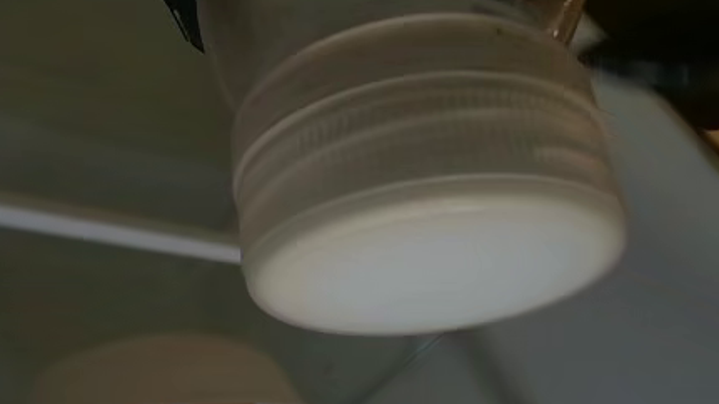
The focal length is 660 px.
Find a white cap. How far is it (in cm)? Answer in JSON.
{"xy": [424, 189], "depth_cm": 5.7}
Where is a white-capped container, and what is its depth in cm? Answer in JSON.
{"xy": [384, 35], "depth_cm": 6.2}
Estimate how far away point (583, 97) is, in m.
0.065
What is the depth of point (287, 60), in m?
0.067
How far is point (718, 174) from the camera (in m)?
0.277
